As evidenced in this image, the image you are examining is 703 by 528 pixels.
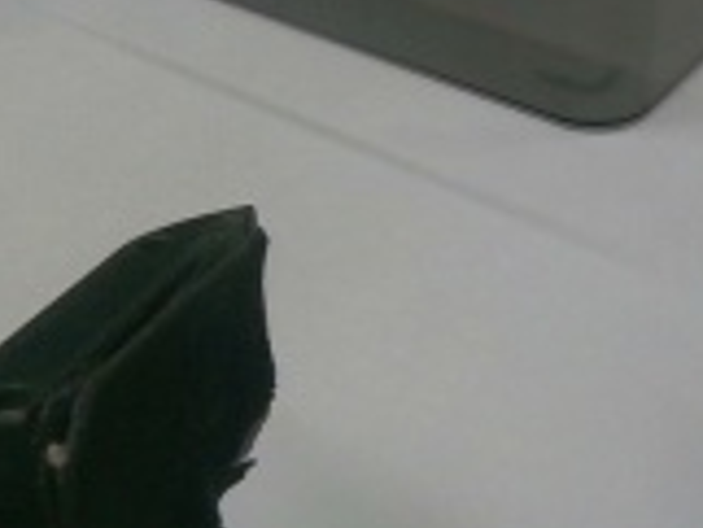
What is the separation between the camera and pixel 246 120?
0.301 meters

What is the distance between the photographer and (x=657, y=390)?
201mm

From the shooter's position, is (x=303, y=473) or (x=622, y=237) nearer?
(x=303, y=473)

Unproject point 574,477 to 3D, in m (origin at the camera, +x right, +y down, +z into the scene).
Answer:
(0.045, 0.043, 0.189)

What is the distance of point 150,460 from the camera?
0.242 ft

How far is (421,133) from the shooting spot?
0.284m

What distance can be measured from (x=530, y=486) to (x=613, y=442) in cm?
2.0

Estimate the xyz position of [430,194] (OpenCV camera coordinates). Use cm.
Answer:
(2.2, -1.9, 26.3)

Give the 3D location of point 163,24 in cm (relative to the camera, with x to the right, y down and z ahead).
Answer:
(-6.4, -8.6, 35.5)

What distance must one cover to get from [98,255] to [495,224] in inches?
4.01

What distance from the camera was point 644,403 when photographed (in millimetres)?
199

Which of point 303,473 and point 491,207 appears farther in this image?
point 491,207

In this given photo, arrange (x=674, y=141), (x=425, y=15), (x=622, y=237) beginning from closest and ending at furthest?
(x=622, y=237) < (x=674, y=141) < (x=425, y=15)

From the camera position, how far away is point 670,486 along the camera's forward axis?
0.184 metres

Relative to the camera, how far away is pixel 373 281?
24.0 centimetres

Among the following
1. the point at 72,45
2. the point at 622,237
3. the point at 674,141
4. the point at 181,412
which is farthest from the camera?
the point at 72,45

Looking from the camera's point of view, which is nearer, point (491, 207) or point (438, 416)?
point (438, 416)

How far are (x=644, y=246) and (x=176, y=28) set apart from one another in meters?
0.195

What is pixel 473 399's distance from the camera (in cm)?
20.8

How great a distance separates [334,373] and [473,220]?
60mm

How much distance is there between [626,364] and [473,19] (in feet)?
0.393

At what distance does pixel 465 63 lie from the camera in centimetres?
28.9
